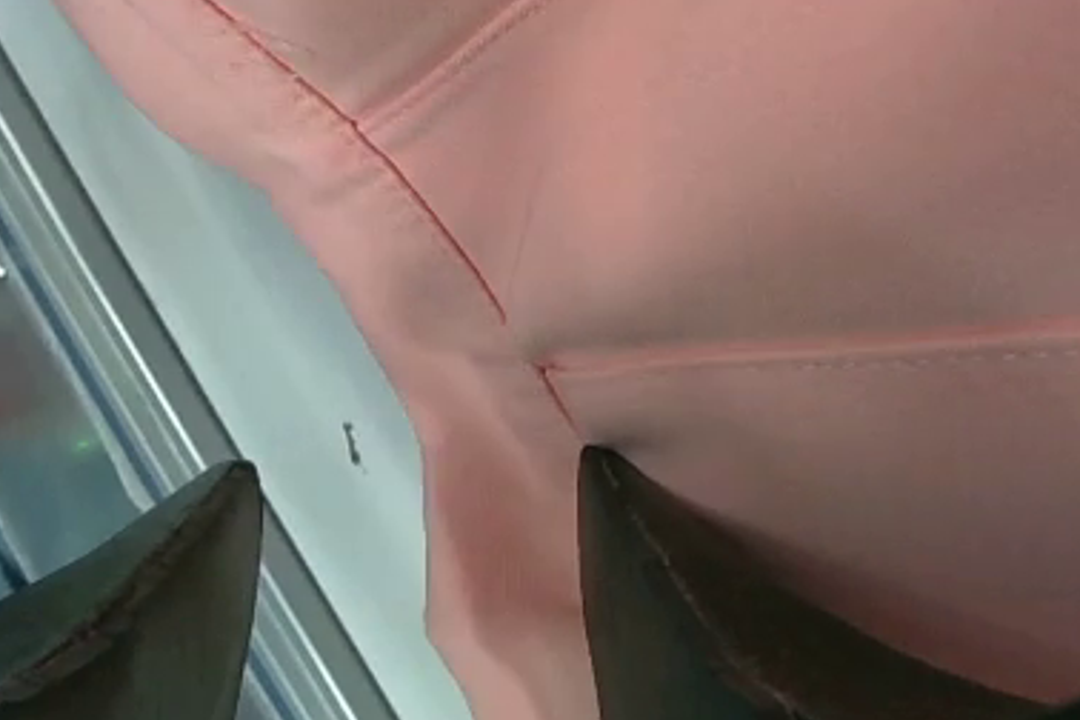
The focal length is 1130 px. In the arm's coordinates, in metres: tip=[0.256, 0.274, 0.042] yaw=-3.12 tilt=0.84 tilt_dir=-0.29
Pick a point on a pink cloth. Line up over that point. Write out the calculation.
Pink cloth: at (792, 75)
Spot straight below the gripper: (510, 420)
Offset right in the picture ≈ 0.040 m
Offset up in the picture ≈ 0.067 m
Picture right, in the arm's axes = (cos(yaw), sin(yaw)) = (cos(-3.12), sin(-3.12)) = (-1.000, -0.022)
Picture up, in the arm's axes = (-sin(yaw), cos(yaw)) = (0.022, -1.000)
Move = offset right · picture right + offset up · picture up = 0.040 · (-1.000, -0.022) + 0.067 · (0.022, -1.000) = (-0.039, -0.068) m
New position = tip + move = (0.256, 0.274) + (-0.039, -0.068) = (0.217, 0.206) m
Length of the move = √((-0.039)² + (-0.068)²) = 0.078 m
Lined up before the move (within 0.02 m)? 0.078 ≥ 0.02, so no
